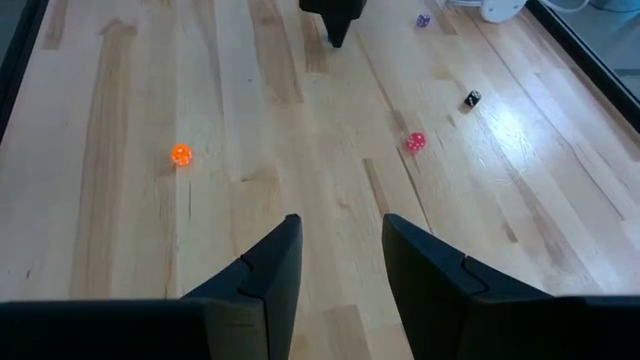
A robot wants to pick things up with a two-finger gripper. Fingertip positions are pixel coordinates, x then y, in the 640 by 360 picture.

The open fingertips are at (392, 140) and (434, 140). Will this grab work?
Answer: Yes

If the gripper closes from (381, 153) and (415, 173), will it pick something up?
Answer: No

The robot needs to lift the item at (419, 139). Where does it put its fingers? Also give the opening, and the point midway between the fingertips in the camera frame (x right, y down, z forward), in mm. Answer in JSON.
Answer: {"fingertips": [[399, 134], [431, 153]], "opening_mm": 40, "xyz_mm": [104, -37, 354]}

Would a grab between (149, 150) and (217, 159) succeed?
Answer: Yes

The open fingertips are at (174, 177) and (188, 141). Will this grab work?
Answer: Yes

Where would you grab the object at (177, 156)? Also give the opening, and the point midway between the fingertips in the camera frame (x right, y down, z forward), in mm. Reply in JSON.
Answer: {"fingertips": [[160, 164], [202, 153]], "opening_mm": 37, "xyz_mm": [-124, -17, 296]}

